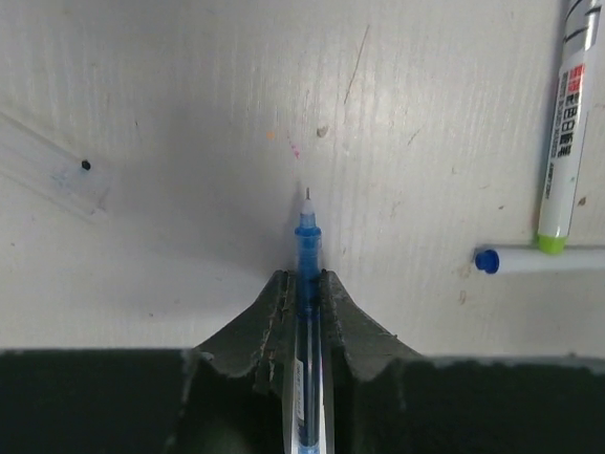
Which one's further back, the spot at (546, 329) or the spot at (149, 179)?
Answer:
the spot at (546, 329)
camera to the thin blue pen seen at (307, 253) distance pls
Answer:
approx. 14.2cm
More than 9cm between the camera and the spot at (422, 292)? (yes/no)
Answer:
yes
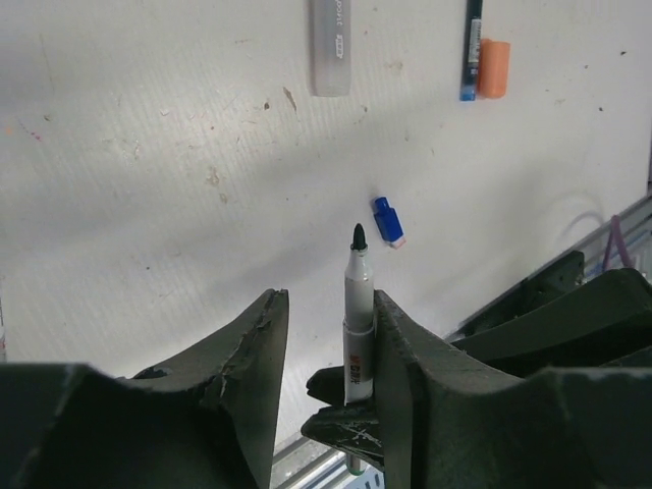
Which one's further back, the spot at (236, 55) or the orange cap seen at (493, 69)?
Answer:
the orange cap seen at (493, 69)
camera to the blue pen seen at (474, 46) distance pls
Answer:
approx. 30.1cm
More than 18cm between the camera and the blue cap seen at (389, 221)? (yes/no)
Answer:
yes
